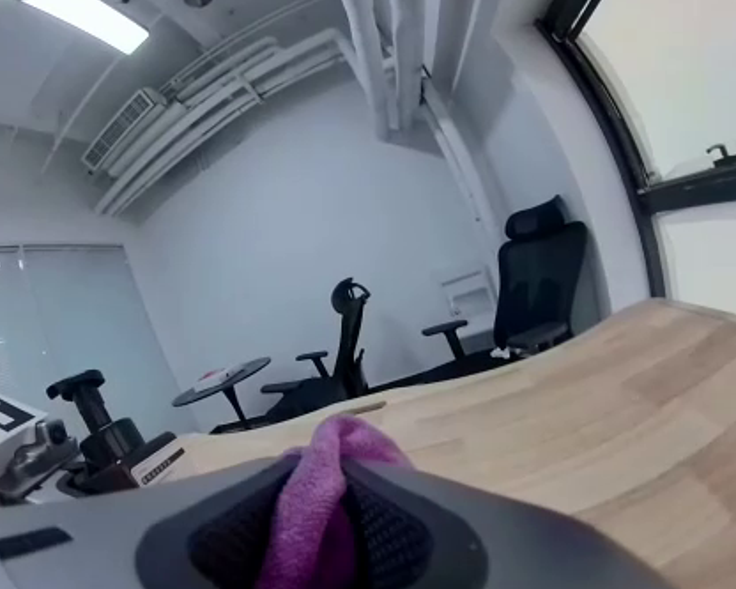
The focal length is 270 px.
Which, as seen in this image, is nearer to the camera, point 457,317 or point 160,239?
point 457,317

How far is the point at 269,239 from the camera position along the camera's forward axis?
210.5 centimetres

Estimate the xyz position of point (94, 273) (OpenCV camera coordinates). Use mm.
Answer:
(-2421, -276, 1668)

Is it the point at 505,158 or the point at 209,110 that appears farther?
the point at 209,110

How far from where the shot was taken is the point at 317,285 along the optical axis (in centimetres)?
209.3

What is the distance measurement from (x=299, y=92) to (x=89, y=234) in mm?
2319

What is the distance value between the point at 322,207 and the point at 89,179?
8.124 ft

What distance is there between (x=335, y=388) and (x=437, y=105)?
5.736 ft

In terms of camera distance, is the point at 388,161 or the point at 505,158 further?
the point at 388,161

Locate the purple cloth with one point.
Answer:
(308, 554)

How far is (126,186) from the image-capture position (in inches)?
72.48

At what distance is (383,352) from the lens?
209.6cm

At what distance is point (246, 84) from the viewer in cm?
161.1

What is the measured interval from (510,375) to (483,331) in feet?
4.084

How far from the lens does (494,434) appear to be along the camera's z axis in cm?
30.4

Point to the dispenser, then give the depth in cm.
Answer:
(96,425), 12.3 cm

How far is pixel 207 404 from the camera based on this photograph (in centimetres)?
224.0

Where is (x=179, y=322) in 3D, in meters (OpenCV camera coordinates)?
(-1.835, 0.245, 2.206)

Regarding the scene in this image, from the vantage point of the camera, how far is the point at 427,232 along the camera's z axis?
200.0cm
